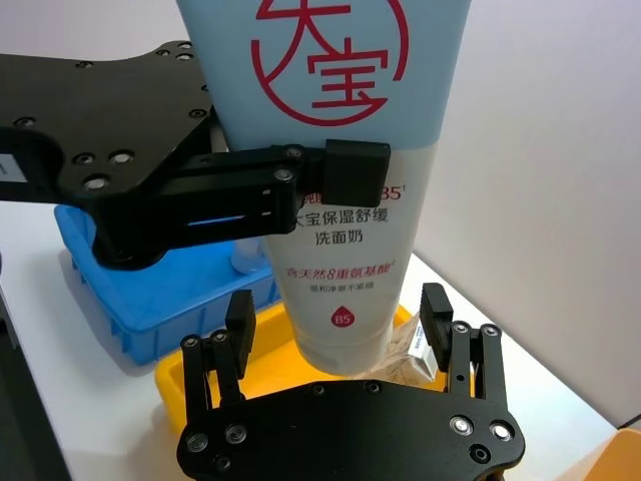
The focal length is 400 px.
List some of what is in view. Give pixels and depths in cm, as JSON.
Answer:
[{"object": "red circle logo", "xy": [347, 84], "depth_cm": 9.2}]

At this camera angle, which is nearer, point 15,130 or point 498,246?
point 15,130

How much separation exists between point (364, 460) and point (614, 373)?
20.65 inches

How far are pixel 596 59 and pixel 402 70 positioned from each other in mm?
426

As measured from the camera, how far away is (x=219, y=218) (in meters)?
0.094

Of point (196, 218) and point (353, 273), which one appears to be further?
point (353, 273)

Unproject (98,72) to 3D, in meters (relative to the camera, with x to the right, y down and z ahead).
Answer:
(-0.065, -0.049, 0.114)

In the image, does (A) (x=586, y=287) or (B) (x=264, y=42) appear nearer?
(B) (x=264, y=42)

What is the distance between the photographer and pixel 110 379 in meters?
0.344

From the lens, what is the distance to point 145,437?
1.052 feet

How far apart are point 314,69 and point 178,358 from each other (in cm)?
27.2

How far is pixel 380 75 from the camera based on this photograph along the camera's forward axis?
0.091 metres

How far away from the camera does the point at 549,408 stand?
1.523 feet

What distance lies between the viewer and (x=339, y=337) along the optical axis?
0.516 ft

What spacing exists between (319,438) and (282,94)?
8.6 cm

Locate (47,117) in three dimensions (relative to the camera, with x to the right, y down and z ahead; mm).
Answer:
(-68, -30, 97)

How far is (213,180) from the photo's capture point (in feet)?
0.299

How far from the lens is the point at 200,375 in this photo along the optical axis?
137mm
